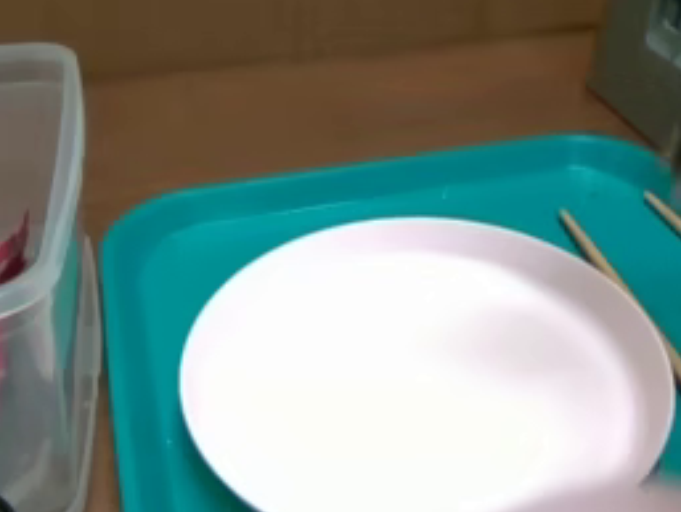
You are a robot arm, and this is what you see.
lens-to-spot at (144, 404) distance: 342mm.
the spot at (329, 327) distance to camera: 371mm.
the spot at (128, 49) z-depth: 596mm.
the spot at (231, 396) observed depth: 334mm.
sensor-to-spot at (642, 25) distance: 520mm.
the spot at (258, 141) camera distance: 526mm.
the spot at (245, 359) depth estimate: 351mm.
